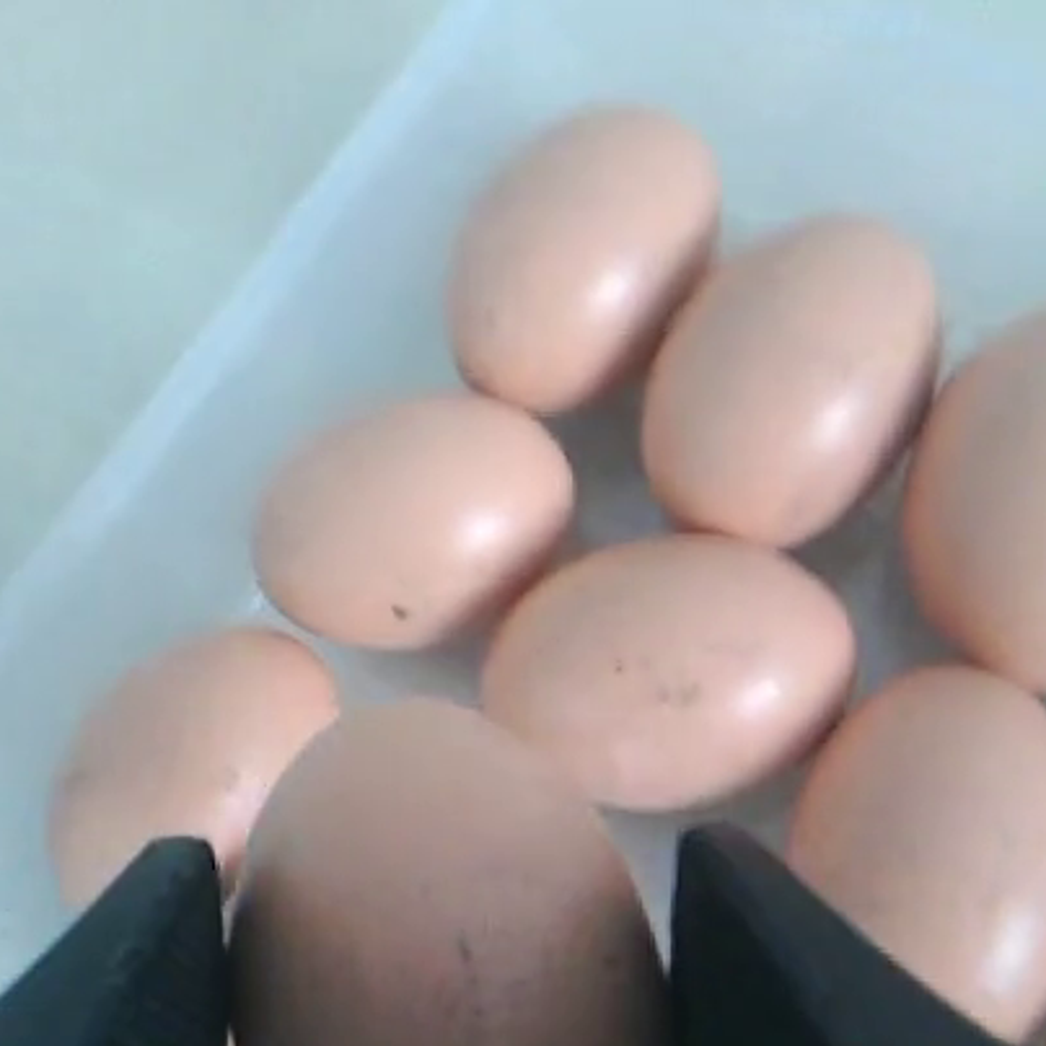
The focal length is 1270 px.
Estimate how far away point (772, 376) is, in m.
0.189
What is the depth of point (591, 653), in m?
0.187
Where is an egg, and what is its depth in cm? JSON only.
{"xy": [451, 990], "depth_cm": 9.6}
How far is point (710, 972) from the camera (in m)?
0.104
